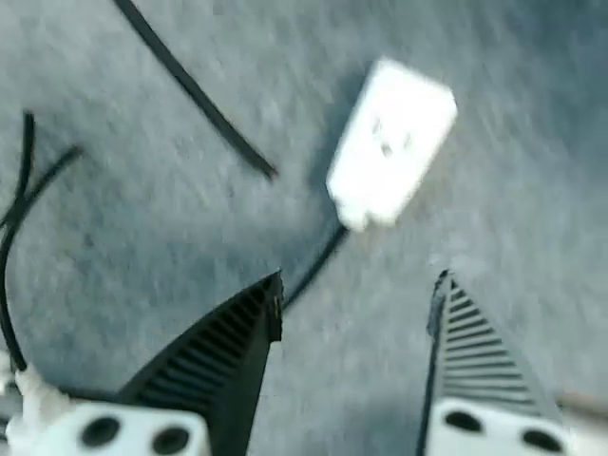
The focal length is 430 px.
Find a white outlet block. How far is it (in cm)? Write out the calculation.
Position in the image: (404, 114)
Endpoints: (347, 226), (422, 75)
Span in the image = √((422 - 347)² + (226 - 75)²) = 169 px
True span ≈ 7.2 cm
Distance = focal length · true span / span in the image = 430 · 7.2 / 169 = 18.3 cm
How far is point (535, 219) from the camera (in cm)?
17.5
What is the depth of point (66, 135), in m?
0.236
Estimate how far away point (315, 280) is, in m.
0.219
